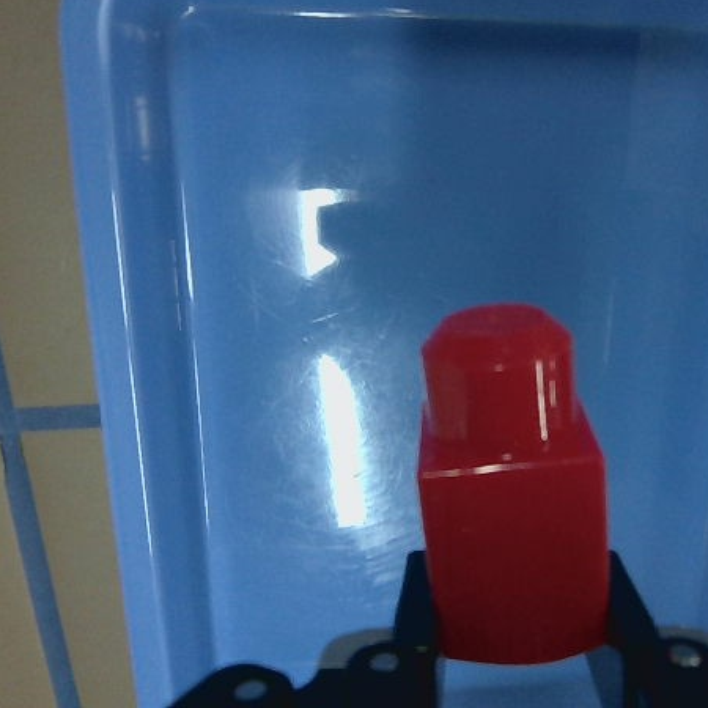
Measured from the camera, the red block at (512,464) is 11.7 centimeters away.
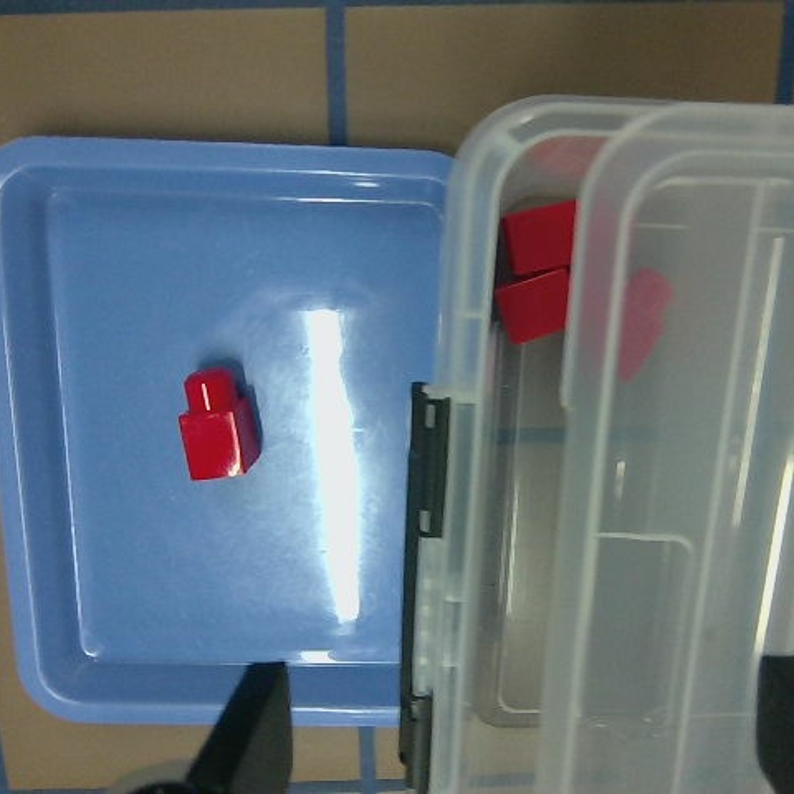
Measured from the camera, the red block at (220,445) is 40.9 centimeters away.
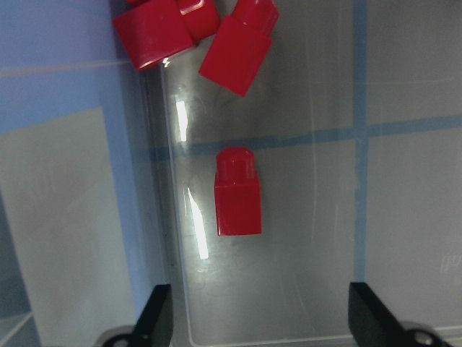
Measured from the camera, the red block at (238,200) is 22.1 centimeters away.
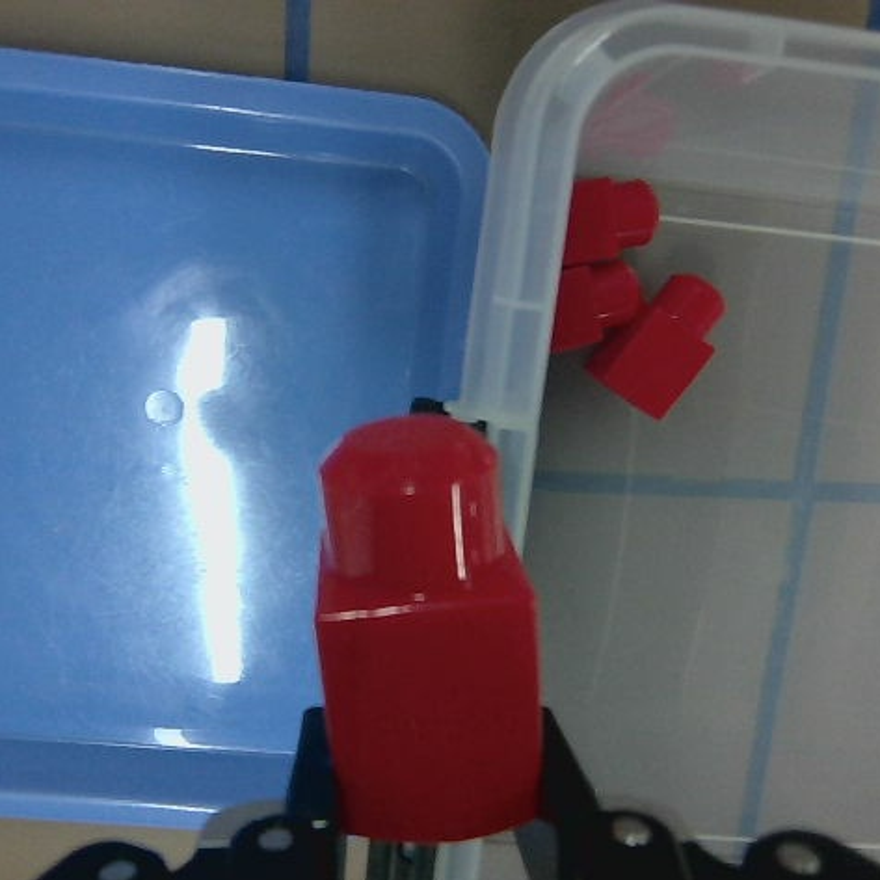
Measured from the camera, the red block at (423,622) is 11.7 centimeters away.
